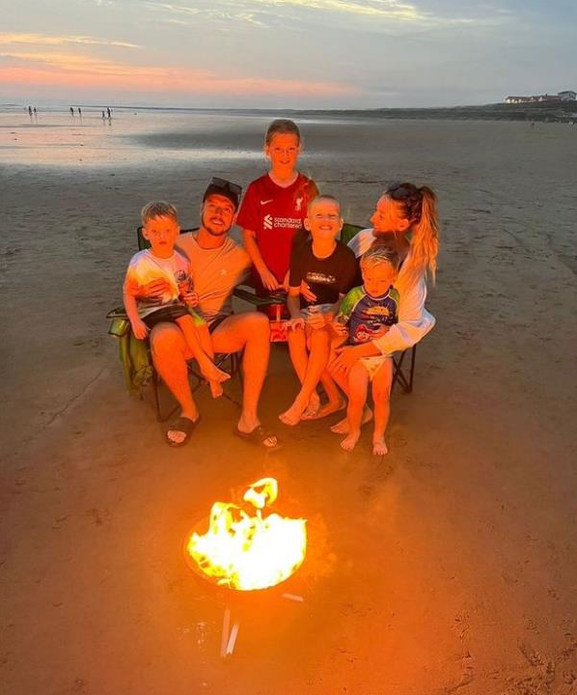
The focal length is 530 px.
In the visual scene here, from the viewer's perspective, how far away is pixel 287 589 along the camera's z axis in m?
2.45

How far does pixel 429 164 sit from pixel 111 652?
816 inches

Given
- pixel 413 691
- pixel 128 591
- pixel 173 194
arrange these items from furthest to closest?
pixel 173 194 → pixel 128 591 → pixel 413 691

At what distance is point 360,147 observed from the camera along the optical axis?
2788cm

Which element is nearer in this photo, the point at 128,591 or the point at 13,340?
the point at 128,591

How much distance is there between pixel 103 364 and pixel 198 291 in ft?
4.53

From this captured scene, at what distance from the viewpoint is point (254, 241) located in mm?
3954

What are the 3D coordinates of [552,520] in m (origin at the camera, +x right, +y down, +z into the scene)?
(1.47, 0.96, 2.95)

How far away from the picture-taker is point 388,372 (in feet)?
11.1

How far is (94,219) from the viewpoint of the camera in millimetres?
10370

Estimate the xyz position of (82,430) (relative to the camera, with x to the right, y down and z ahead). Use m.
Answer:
(-1.43, 0.57, 3.68)

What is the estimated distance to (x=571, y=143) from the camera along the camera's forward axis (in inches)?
1172

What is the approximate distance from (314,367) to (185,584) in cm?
156

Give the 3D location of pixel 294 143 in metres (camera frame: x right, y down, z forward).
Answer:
(0.04, -1.41, 3.67)

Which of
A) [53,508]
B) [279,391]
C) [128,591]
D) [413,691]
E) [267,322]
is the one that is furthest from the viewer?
[279,391]

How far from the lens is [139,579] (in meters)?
2.53

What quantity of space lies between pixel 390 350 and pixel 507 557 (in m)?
1.32

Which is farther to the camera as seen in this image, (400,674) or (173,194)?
(173,194)

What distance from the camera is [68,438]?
358 cm

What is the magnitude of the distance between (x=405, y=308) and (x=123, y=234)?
23.5 ft

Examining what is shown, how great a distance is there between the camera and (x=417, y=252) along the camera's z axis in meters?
3.32

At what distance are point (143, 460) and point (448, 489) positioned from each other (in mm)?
1898

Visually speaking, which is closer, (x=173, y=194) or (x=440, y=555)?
(x=440, y=555)
